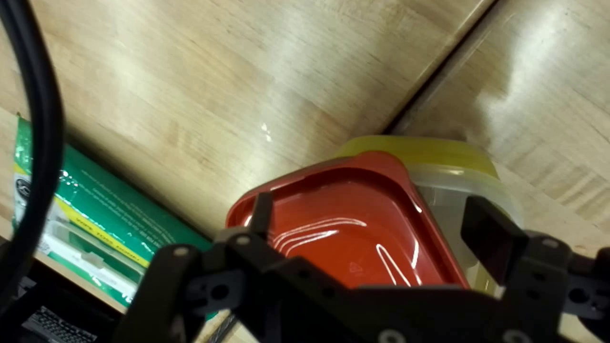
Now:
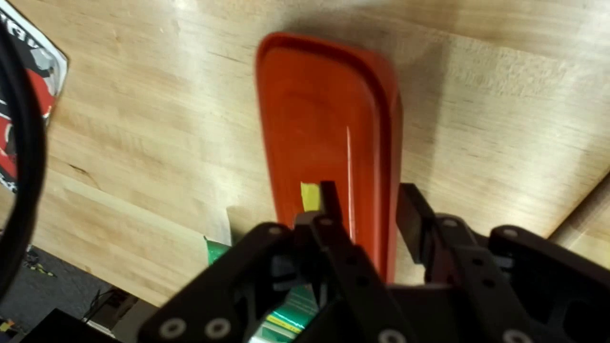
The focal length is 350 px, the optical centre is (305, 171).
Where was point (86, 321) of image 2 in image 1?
out of view
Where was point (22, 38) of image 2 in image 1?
out of view
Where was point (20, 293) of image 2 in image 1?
out of view
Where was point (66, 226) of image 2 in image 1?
out of view
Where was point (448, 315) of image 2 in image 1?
on the gripper
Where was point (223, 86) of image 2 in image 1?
out of view
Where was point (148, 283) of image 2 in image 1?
out of view
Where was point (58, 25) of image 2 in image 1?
out of view
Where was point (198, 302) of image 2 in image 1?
on the gripper
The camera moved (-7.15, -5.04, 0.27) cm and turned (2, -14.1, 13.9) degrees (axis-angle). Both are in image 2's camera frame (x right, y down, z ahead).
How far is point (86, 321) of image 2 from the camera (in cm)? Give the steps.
Same point in image 1: out of view, so can't triangulate
Depth ≈ 136.2 cm
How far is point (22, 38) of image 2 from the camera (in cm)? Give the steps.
Same point in image 1: out of view, so can't triangulate
Depth ≈ 30.8 cm
